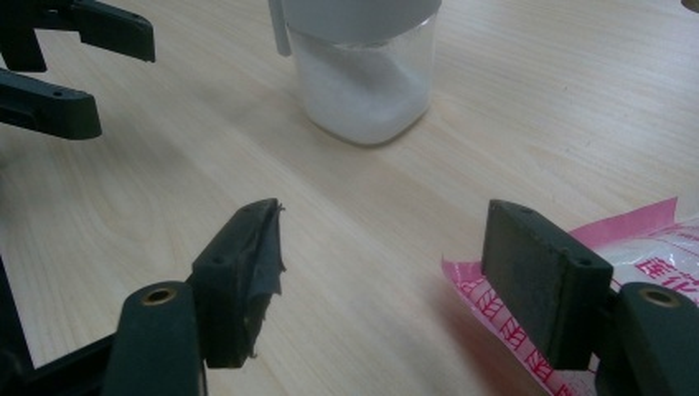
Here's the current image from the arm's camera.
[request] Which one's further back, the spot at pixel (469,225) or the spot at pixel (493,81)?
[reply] The spot at pixel (493,81).
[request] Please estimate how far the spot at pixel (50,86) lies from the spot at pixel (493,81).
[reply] Approx. 25.6 centimeters.
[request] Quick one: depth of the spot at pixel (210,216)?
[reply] Approx. 19.6 centimeters.
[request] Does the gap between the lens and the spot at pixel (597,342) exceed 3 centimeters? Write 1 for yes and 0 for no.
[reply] 1
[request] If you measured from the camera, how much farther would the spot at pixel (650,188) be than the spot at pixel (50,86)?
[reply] Approx. 3.8 centimeters.
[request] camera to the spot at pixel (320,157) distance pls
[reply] Approx. 22.0 centimeters.
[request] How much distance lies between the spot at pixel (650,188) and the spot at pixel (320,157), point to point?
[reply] Approx. 17.9 centimeters.
